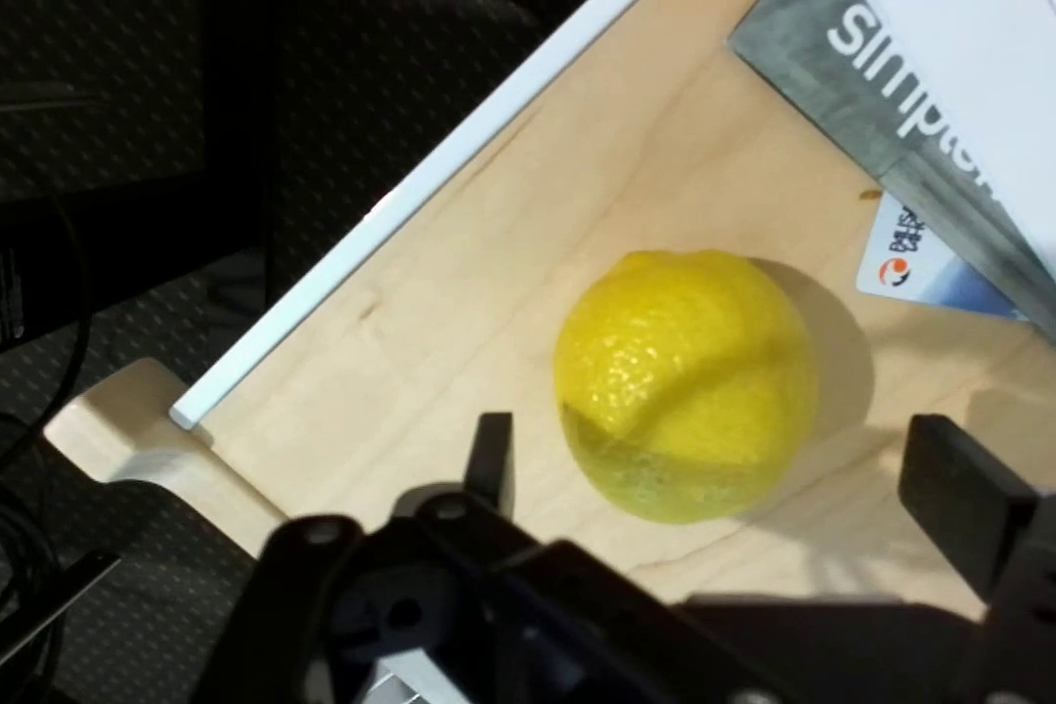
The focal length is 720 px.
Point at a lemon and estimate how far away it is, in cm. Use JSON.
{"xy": [684, 370], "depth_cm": 15.8}
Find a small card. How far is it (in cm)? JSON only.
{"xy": [911, 270], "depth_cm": 21.2}
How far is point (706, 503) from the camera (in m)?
0.168
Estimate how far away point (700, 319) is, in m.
0.160
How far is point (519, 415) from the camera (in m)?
0.224
